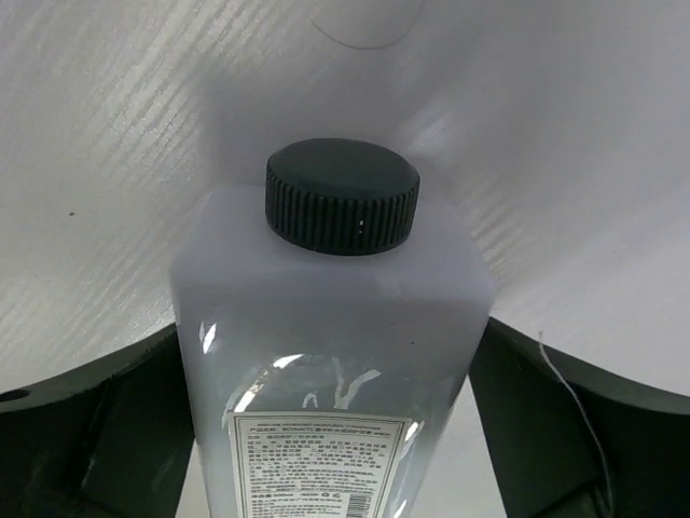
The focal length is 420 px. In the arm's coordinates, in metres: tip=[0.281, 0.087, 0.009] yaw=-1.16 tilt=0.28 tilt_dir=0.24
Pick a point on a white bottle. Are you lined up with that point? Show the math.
White bottle: at (329, 342)
Spot straight below the gripper: (341, 317)
Error right in the picture ≈ -0.005 m
Error up in the picture ≈ 0.035 m, ignoring height (the point only appears below the landing spot because of the viewpoint)
Picture right, in the arm's axes = (cos(yaw), sin(yaw)) = (cos(-1.16), sin(-1.16)) = (0.399, -0.917)
Picture up, in the arm's axes = (-sin(yaw), cos(yaw)) = (0.917, 0.399)
Move = error right * picture right + error up * picture up = -0.005 * (0.399, -0.917) + 0.035 * (0.917, 0.399) = (0.030, 0.019) m
New position = tip + move = (0.281, 0.087) + (0.030, 0.019) = (0.311, 0.106) m
Distance to move = sqrt(0.030^2 + 0.019^2) = 0.036 m
Lined up (within 0.02 m)? 0.036 >= 0.02, so no
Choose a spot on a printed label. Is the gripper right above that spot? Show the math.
Printed label: at (305, 464)
Spot straight below the gripper: (341, 317)
Error right in the picture ≈ -0.011 m
Error up in the picture ≈ -0.006 m
Picture right, in the arm's axes = (cos(yaw), sin(yaw)) = (cos(-1.16), sin(-1.16)) = (0.399, -0.917)
Picture up, in the arm's axes = (-sin(yaw), cos(yaw)) = (0.917, 0.399)
Move = error right * picture right + error up * picture up = -0.011 * (0.399, -0.917) + (-0.006) * (0.917, 0.399) = (-0.010, 0.008) m
New position = tip + move = (0.281, 0.087) + (-0.010, 0.008) = (0.271, 0.095) m
Distance to move = sqrt((-0.010)^2 + 0.008^2) = 0.013 m
Lined up (within 0.02 m)? 0.013 < 0.02, so yes
